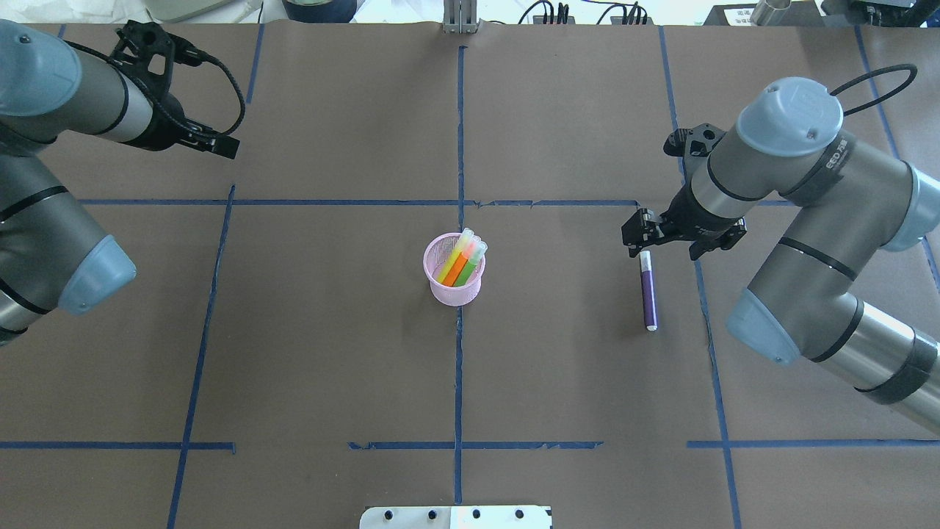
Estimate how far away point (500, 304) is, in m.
0.83
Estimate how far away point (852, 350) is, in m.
0.47
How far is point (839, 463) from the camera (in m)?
0.75
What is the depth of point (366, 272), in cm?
85.5
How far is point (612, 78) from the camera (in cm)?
99.1
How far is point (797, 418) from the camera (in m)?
0.78
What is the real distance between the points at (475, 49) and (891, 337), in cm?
83.2
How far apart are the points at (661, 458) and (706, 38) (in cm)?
81.0
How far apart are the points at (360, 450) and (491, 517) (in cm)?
21.1
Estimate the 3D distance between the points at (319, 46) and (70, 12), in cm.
62.6
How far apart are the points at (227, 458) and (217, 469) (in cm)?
2.0
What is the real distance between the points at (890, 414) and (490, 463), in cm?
61.6
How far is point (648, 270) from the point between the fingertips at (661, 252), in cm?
9.6
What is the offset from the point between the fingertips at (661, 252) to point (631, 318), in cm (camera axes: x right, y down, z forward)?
-2.3, 10.5, 7.0
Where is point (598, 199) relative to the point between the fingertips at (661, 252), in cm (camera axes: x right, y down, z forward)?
-5.6, -9.6, 14.4
